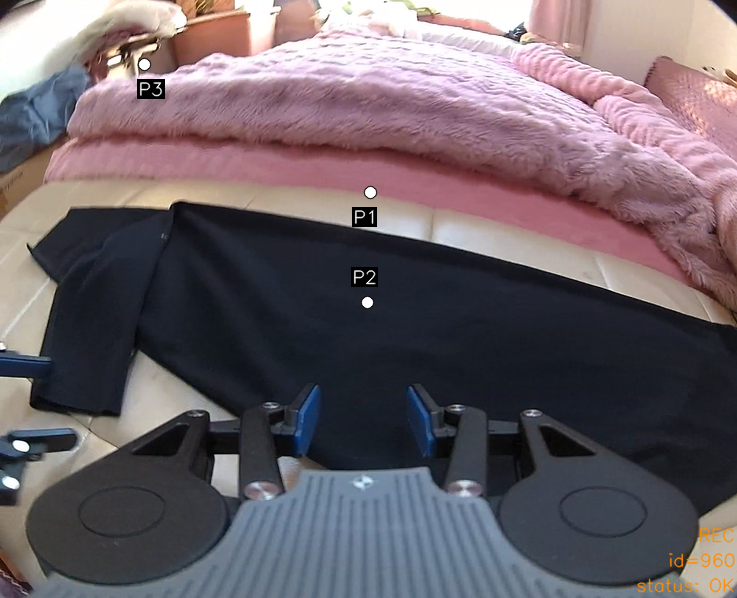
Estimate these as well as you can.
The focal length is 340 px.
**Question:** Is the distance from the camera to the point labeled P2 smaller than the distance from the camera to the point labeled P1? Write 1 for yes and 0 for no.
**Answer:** 1

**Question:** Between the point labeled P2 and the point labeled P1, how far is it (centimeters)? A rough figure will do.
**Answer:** 19 cm

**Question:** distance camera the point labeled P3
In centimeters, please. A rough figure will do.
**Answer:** 125 cm

